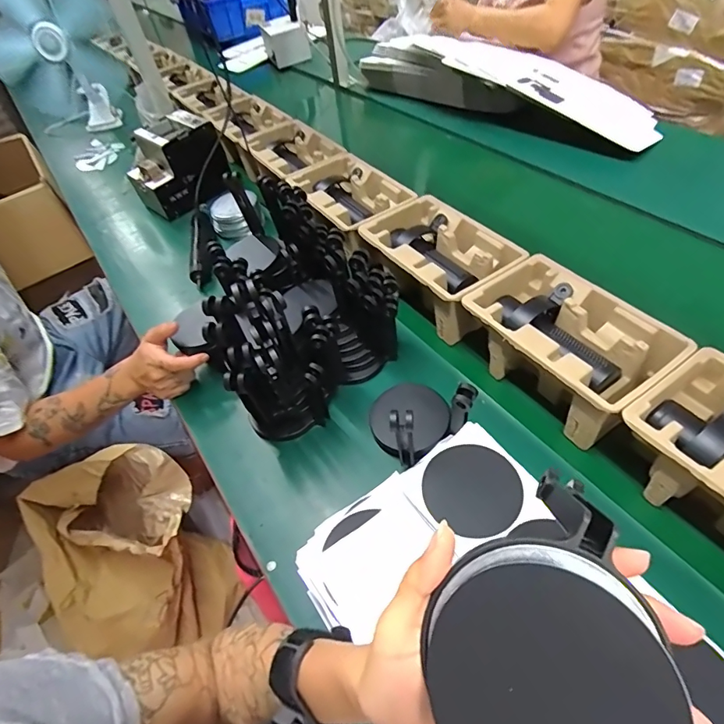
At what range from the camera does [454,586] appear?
205mm

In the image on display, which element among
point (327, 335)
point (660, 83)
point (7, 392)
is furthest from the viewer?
point (660, 83)

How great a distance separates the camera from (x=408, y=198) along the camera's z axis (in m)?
0.76

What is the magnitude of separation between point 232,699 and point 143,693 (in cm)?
7.2

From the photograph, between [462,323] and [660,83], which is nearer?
[462,323]

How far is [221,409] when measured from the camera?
2.151 feet

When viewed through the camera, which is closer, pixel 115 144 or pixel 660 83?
pixel 115 144

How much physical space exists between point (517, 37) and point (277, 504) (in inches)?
52.48

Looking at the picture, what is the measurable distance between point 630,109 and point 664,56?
2.245 ft

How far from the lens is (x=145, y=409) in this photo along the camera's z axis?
867mm

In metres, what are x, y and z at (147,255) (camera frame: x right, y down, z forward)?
(-0.439, -0.218, 0.917)

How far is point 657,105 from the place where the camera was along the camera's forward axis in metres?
1.52

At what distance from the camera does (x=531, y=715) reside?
0.584ft

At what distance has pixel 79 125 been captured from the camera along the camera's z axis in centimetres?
155.5

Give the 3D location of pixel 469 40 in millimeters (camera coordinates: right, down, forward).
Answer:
(282, -846, 1179)

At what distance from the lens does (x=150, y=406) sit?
88.4 centimetres

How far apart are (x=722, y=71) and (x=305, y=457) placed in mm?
1773

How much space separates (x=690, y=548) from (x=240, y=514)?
503mm

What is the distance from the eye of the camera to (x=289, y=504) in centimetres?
54.3

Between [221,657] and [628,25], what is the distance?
2118 mm

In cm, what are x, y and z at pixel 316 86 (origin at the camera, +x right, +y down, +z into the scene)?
(-16.7, -100.8, 163.8)

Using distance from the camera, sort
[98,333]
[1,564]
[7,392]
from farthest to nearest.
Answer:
1. [1,564]
2. [98,333]
3. [7,392]
